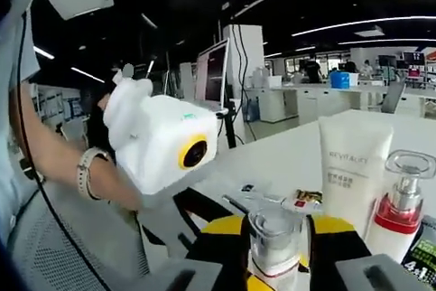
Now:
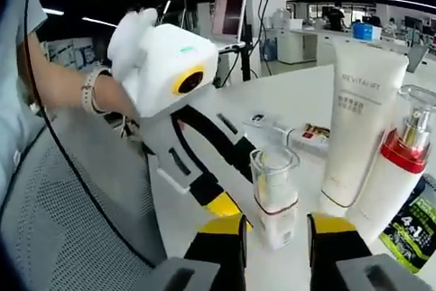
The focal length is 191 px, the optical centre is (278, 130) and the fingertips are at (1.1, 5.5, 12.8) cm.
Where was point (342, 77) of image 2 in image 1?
[330, 154]
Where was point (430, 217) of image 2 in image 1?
[433, 255]
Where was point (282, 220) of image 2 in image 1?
[282, 282]
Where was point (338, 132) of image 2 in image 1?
[332, 207]
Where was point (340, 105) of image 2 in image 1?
[331, 181]
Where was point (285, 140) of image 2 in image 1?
[280, 208]
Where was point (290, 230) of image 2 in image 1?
out of view
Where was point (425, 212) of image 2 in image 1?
[428, 252]
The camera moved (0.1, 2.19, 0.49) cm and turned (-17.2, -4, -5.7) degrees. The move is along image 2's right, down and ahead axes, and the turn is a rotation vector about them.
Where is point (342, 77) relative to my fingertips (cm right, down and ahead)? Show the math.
Same point in image 1: (330, 154)
Lens distortion: too large to triangulate
Estimated depth ≈ 13.9 cm
Right of the camera ≈ 5.0 cm
Down from the camera ≈ -4.1 cm
Offset = (right, down, depth) - fingertips = (5.0, -4.1, 13.9) - (1.1, 5.5, 12.8) = (3.9, -9.6, 1.1) cm
If I closed now, would that point be between the fingertips? no
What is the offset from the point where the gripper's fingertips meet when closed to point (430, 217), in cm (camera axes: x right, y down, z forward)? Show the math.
Same point in image 1: (433, 255)
Lens distortion: too large to triangulate
Estimated depth ≈ 17.4 cm
Right of the camera ≈ 20.3 cm
Down from the camera ≈ 11.7 cm
Offset = (right, down, depth) - fingertips = (20.3, 11.7, 17.4) - (1.1, 5.5, 12.8) = (19.2, 6.2, 4.6) cm
If I closed now, would that point be between the fingertips? no
